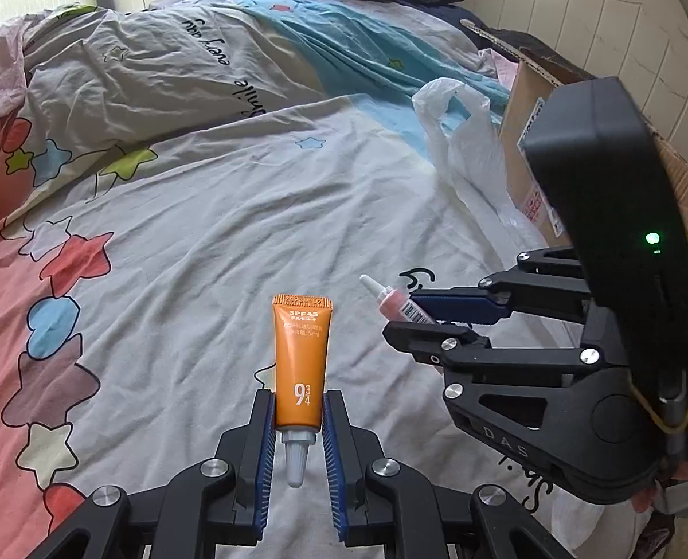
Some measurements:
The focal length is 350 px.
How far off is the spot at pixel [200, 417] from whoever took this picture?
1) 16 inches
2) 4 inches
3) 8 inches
3
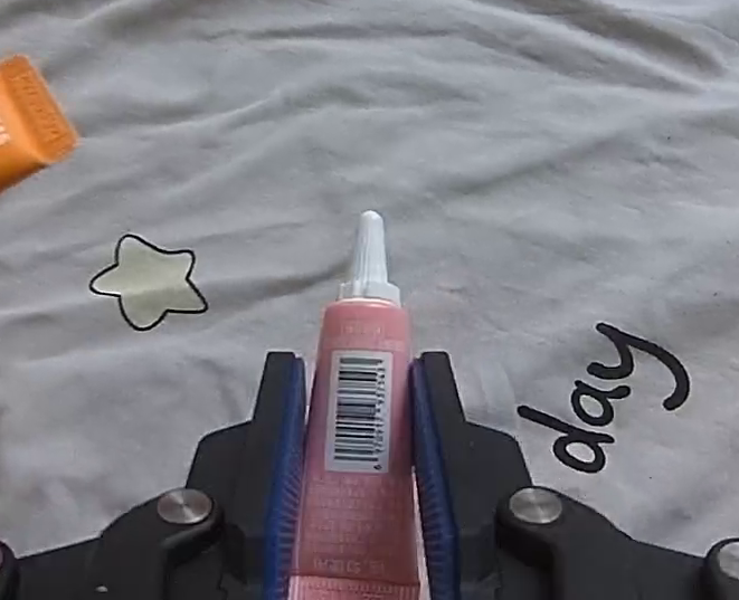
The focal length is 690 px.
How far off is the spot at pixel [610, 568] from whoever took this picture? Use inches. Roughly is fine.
3 inches
